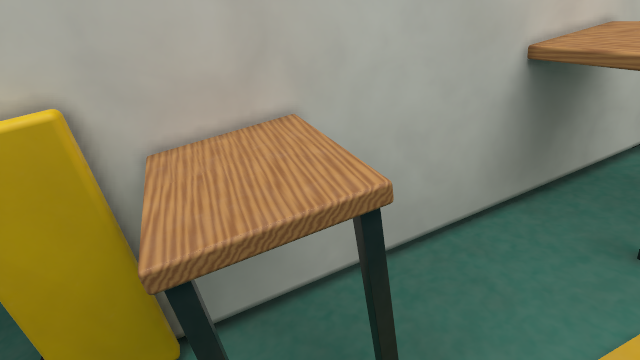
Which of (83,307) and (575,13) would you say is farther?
(575,13)

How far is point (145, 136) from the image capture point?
1.001 m

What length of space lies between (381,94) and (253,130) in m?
0.441

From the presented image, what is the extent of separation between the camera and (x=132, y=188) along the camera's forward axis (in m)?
1.038

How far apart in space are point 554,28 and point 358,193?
123.1cm

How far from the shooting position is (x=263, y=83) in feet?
3.494

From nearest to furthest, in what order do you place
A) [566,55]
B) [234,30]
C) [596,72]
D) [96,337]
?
[234,30]
[96,337]
[566,55]
[596,72]

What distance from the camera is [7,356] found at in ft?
4.540

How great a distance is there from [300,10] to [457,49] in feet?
1.859

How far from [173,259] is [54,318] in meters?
0.718

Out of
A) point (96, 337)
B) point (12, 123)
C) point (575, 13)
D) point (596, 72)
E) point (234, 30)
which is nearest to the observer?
point (12, 123)

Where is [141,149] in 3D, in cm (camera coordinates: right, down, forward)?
(-47.9, -8.2, 100.9)

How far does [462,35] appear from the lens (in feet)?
4.103

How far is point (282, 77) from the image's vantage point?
42.48 inches

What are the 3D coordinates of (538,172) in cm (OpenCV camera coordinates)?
(96.1, -3.3, 165.5)

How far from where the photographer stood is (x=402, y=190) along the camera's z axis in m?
1.402

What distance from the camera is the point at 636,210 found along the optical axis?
148.3 centimetres

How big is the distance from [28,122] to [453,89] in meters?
1.231

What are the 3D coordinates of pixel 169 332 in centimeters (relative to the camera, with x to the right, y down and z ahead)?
(-47.7, 48.3, 119.2)

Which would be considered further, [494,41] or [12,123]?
[494,41]

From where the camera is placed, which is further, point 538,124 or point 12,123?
point 538,124

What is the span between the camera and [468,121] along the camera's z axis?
139.8 centimetres

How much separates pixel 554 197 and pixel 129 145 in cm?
167.6
